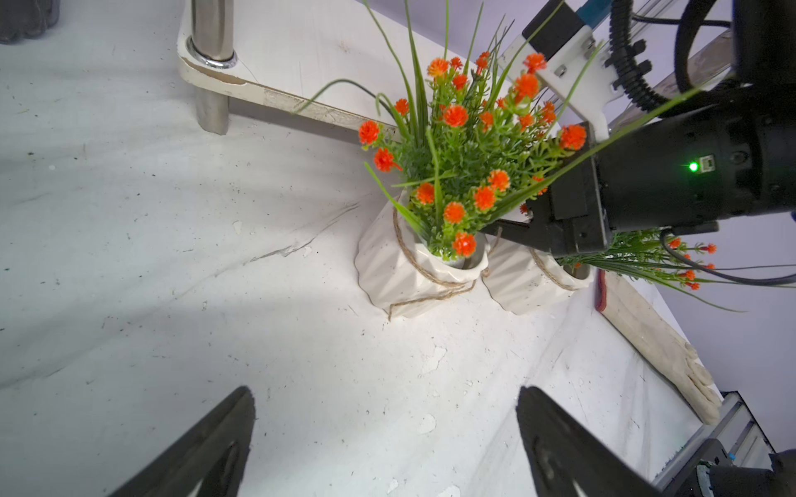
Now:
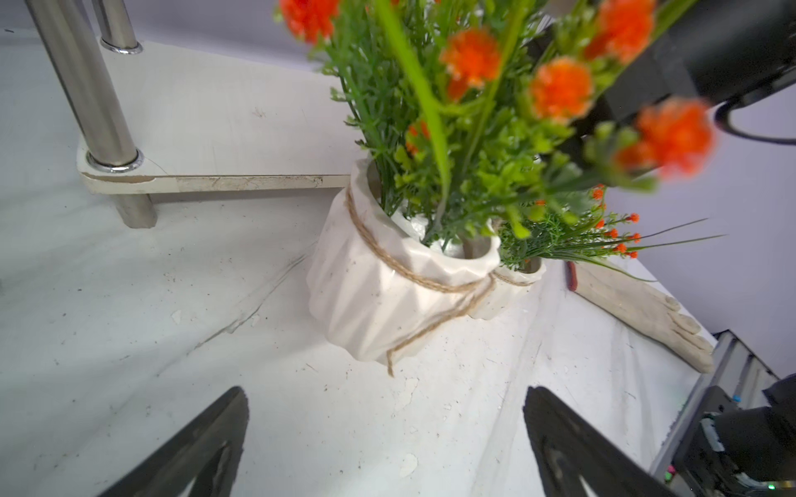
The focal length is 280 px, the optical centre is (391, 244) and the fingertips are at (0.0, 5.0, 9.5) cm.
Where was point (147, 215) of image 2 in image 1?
[222, 121]
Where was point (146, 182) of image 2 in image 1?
[237, 84]
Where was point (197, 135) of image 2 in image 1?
[286, 52]
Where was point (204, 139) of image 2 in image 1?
[292, 58]
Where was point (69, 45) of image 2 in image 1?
out of view
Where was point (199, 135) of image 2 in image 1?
[288, 53]
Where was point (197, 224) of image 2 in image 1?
[264, 144]
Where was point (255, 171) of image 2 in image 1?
[336, 104]
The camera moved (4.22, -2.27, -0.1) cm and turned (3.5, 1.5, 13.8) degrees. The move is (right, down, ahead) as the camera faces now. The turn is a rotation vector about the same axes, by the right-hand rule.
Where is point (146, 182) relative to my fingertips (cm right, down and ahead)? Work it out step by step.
Match in image 1: (237, 84)
Lens distortion: small
With the camera's turn undone = (237, 84) rotated by (-3.5, -1.5, -13.8) degrees = (200, 145)
Parallax in x = 200 − 146 = 54 px
Pixels from centre = 200 − 391 = -191 px
Depth = (focal length × move right − pixels from centre × move ahead) / parallax = (280 × 4.22 − (-191) × (-0.1)) / 54 = (1181.6 − 19.1) / 54 = 1162.5 / 54 = 21.5 cm
Right of the camera ≈ -18.9 cm
Down from the camera ≈ -4.6 cm
From the fingertips = (right, down, depth) − fingertips = (-18.9, -4.6, 21.5) − (0.0, 5.0, 9.5) = (-18.9, -9.6, 12.0) cm
Would the fingertips close on that exact spot? no
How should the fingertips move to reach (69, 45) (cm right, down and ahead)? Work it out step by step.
Match in image 1: out of view, so can't triangulate
Estimated depth ≈ 14.4 cm
Right of the camera ≈ -16.7 cm
Down from the camera ≈ -9.7 cm
From the fingertips = (right, down, depth) − fingertips = (-16.7, -9.7, 14.4) − (0.0, 5.0, 9.5) = (-16.7, -14.7, 4.9) cm
Would the fingertips close on that exact spot? no
